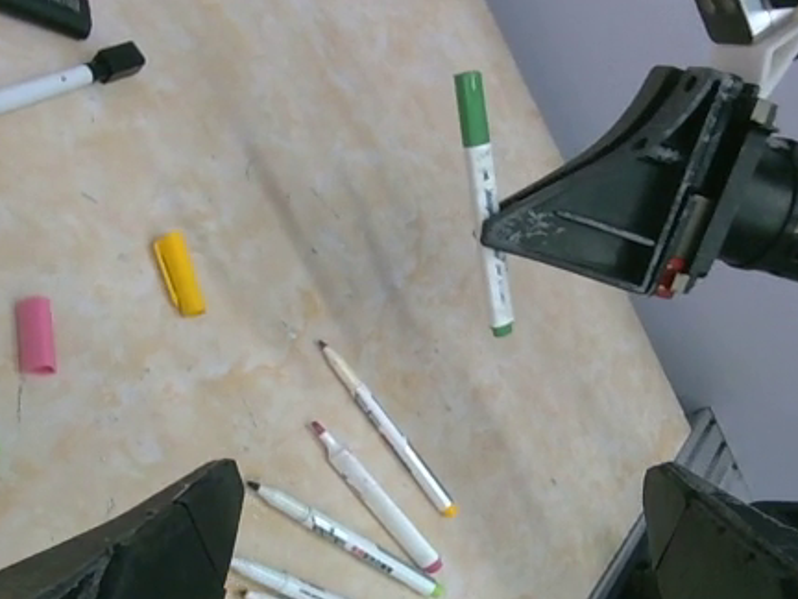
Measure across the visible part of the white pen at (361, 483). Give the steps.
True size ~ 11.2 cm
Opposite edges: (312, 425), (437, 571)
Size in pixels = sqrt((437 - 312)**2 + (571 - 425)**2) = 192 px
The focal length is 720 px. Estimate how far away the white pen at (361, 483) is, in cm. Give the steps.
Distance = focal length * true size / size in pixels = 720 * 11.2 / 192 = 42.0 cm
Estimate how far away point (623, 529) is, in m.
0.604
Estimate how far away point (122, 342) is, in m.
0.324
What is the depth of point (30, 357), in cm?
28.5
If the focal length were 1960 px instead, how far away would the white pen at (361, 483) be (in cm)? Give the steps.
Distance = focal length * true size / size in pixels = 1960 * 11.2 / 192 = 114.3 cm
